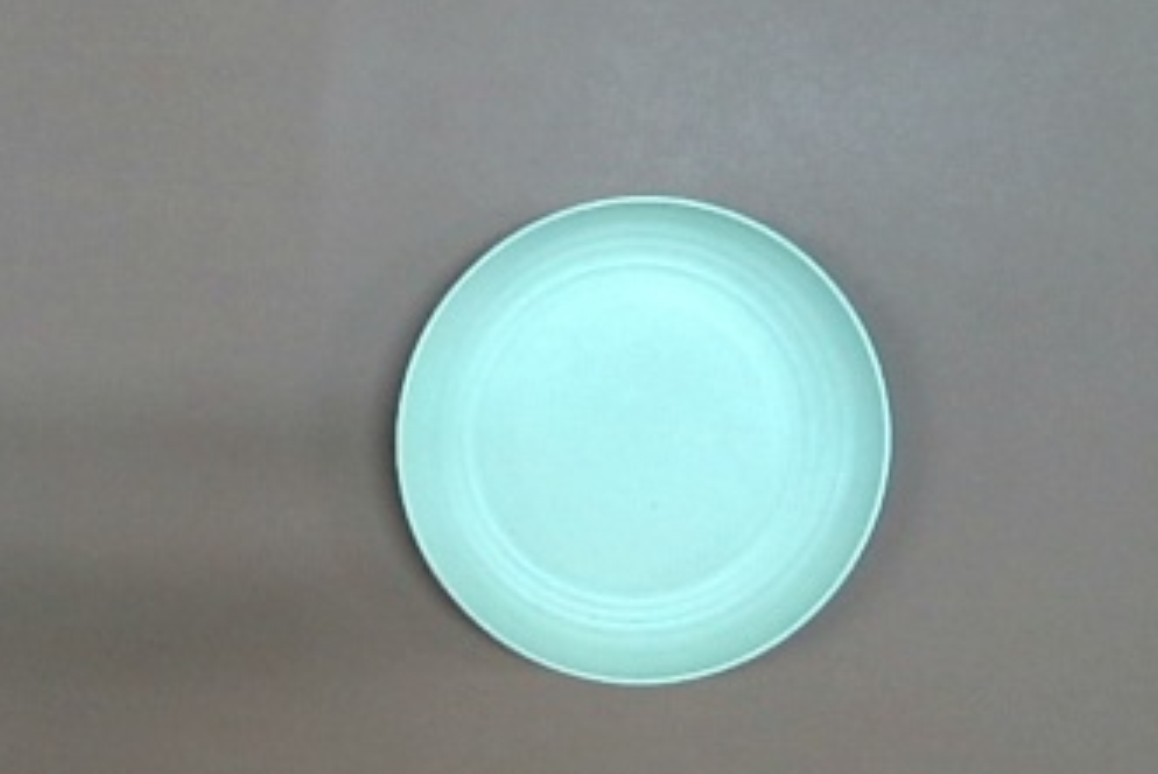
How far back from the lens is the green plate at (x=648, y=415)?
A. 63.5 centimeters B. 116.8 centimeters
A. 63.5 centimeters
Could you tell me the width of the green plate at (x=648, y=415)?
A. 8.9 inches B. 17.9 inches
A. 8.9 inches
